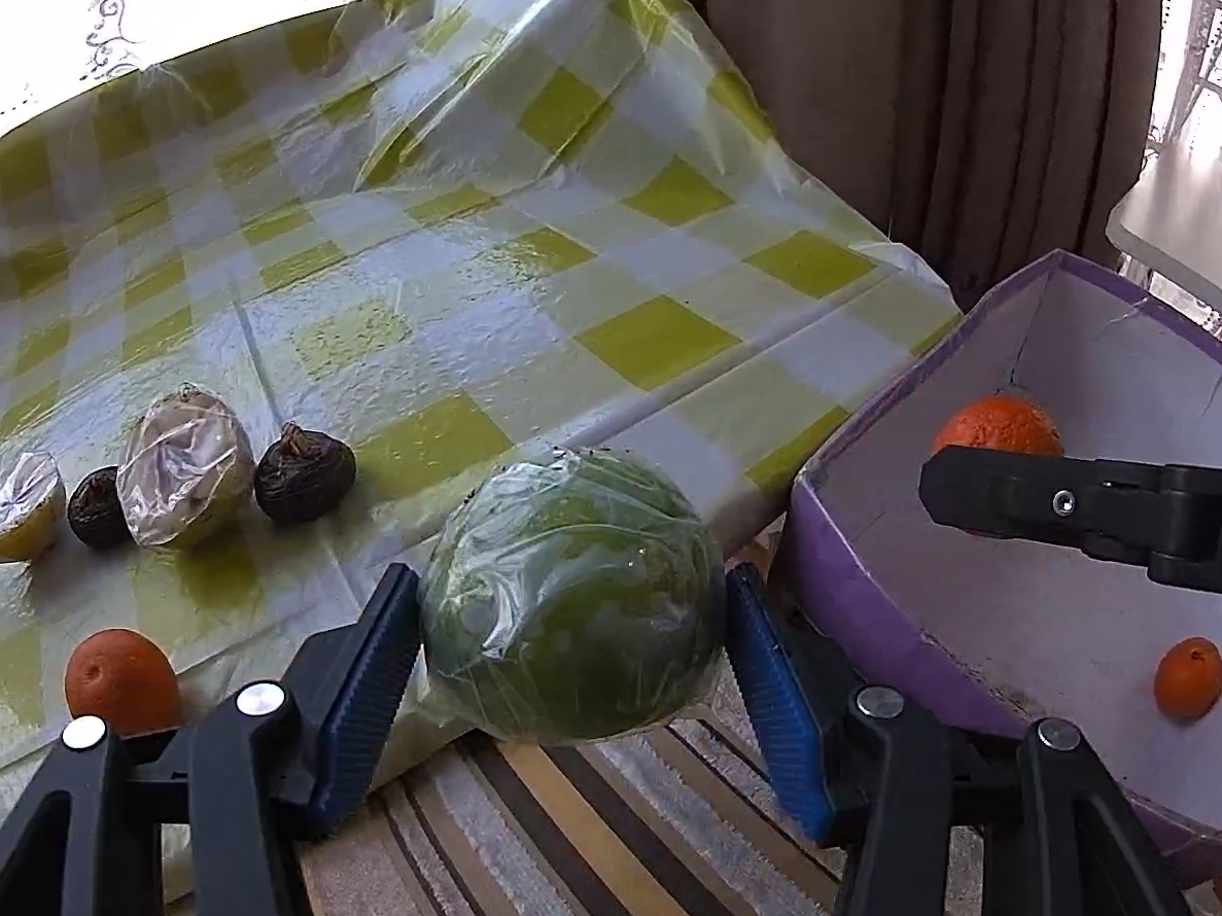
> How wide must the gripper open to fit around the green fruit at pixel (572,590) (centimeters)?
roughly 5.2cm
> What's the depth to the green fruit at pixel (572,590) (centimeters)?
The depth is 9.2cm.
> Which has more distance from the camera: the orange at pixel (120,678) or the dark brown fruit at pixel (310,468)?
It's the dark brown fruit.
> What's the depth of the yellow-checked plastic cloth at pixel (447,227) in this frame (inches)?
Around 15.7in.
